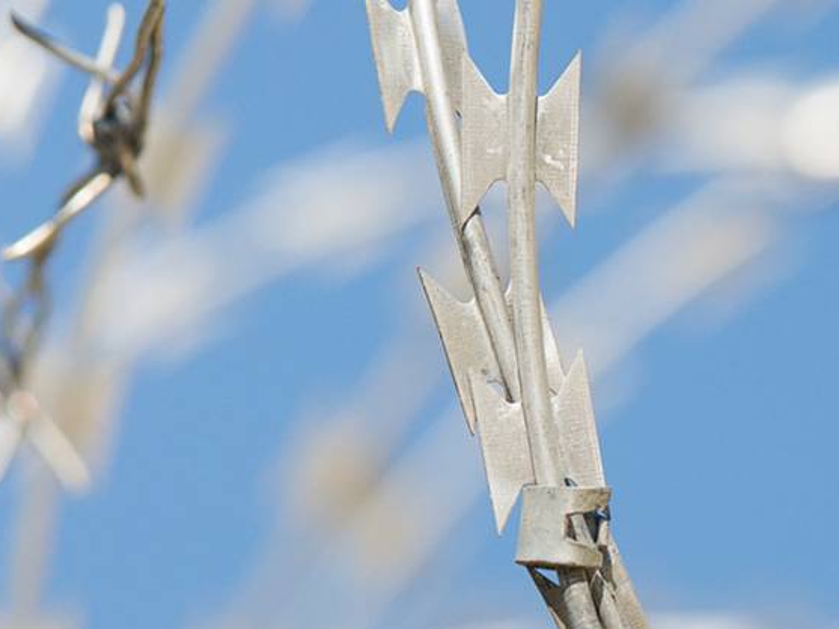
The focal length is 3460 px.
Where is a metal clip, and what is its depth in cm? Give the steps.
Position in the image: (559, 527)
Opposite edges: (533, 565), (586, 486)
Apparent size = √((586 - 533)² + (565 - 486)²) = 95 px
Physical size ≈ 1.2 cm
Depth = focal length × physical size / apparent size = 3460 × 1.2 / 95 = 43.7 cm
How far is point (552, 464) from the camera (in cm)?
44.6
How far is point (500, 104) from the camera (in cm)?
47.0
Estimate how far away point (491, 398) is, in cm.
44.9
